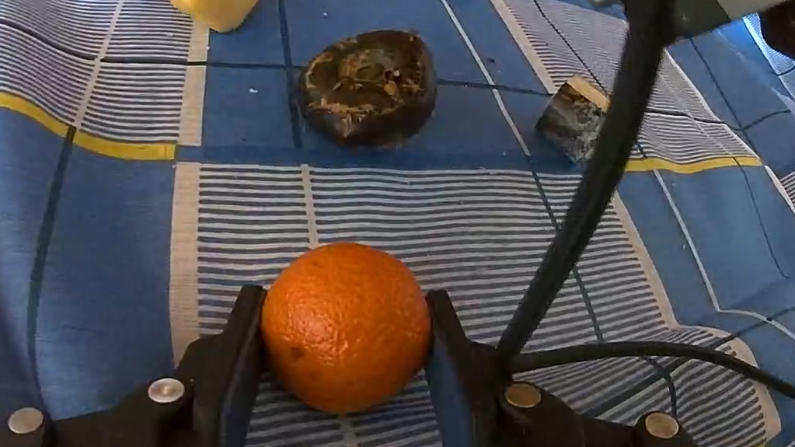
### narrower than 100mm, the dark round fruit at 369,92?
yep

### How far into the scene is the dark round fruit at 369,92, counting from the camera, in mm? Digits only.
152

